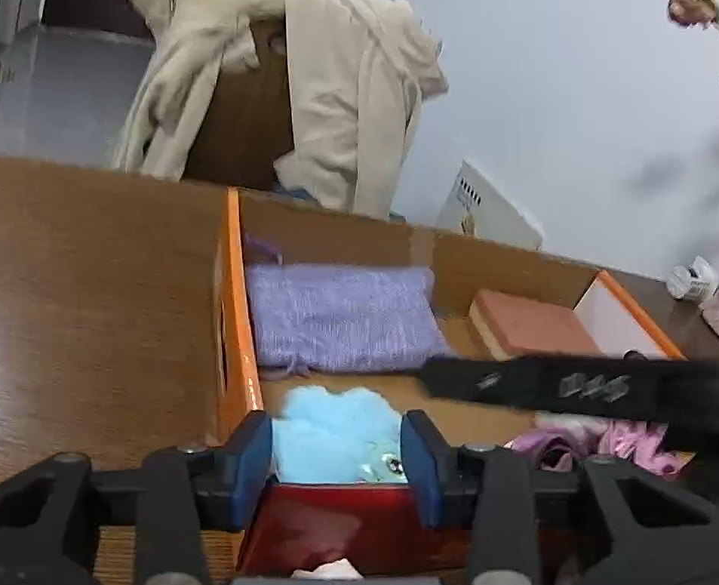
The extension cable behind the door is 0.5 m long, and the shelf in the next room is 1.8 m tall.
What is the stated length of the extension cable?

The extension cable is 0.5 m long.

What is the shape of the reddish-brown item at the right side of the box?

It is a rectangular block.

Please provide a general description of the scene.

An open cardboard box with orange edges rests on a brown wooden surface and holds a purple pouch, a fluffy light blue item, a reddish-brown block and some pink and purple strips. Dark gripper jaws with blue pads appear in the foreground, along with a blurred black bar. Cream-coloured clothing hangs in the background beside a pale wall.

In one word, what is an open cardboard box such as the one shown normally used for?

Storage

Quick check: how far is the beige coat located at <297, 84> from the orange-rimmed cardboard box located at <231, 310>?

approx. 78.7 centimeters

